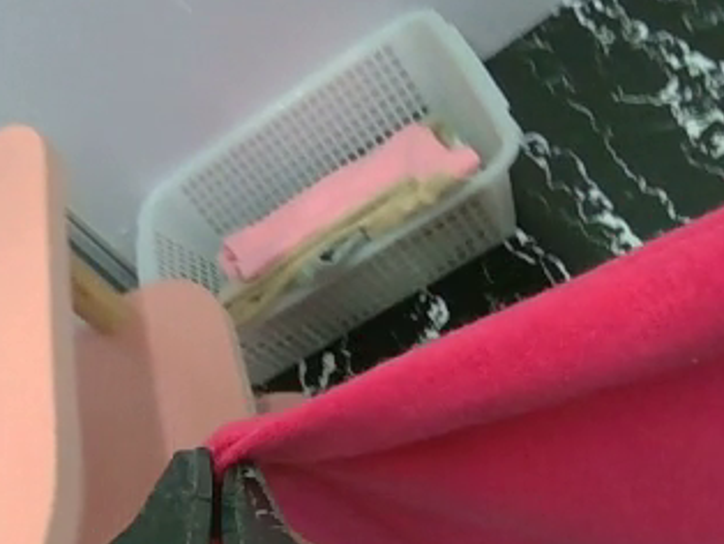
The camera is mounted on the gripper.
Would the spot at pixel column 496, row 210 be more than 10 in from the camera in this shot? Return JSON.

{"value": true}

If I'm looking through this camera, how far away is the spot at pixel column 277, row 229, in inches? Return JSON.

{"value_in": 33.2}

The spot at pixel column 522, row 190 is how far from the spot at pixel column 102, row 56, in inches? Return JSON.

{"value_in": 15.4}

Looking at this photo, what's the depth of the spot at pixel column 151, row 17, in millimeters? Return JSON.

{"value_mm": 806}

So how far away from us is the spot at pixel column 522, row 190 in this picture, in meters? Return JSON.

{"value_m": 0.806}

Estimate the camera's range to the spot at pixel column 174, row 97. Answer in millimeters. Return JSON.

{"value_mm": 862}

